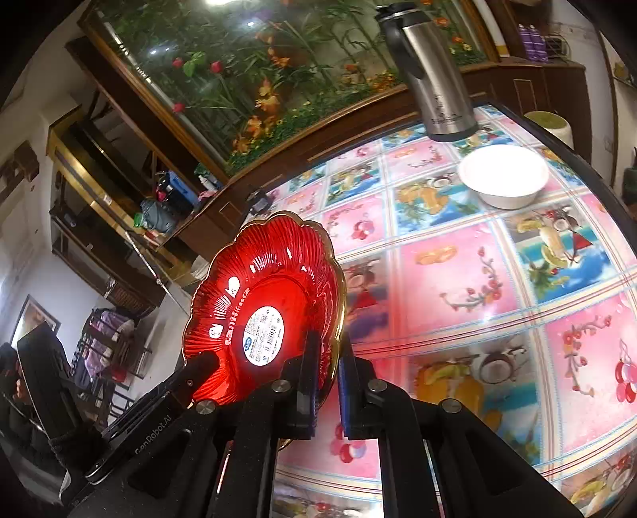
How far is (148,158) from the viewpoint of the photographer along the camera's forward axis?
5.309ft

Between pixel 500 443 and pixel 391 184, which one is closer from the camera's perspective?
pixel 500 443

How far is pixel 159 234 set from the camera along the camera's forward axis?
167.3cm

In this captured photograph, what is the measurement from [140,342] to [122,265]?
1203mm

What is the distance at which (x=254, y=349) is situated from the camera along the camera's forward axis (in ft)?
0.540

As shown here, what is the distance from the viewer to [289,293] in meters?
0.166

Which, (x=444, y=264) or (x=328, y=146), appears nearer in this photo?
(x=444, y=264)

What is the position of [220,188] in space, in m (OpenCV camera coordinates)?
(-0.708, -0.580, 1.480)

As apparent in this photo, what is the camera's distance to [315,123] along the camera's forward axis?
44.42 inches

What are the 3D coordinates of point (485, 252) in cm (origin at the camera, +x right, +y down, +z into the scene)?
(18.4, -2.5, 23.7)

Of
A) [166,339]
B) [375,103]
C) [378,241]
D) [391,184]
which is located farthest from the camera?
[166,339]

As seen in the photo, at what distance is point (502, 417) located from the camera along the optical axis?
137mm

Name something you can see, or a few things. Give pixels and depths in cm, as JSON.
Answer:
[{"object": "flask", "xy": [434, 76], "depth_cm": 30.0}]

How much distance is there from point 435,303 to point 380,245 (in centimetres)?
12.5

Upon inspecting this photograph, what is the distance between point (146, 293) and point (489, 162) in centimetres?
408.5

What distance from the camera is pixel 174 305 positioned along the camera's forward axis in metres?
2.750

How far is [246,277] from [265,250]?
0.031 m

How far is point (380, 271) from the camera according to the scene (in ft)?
1.017
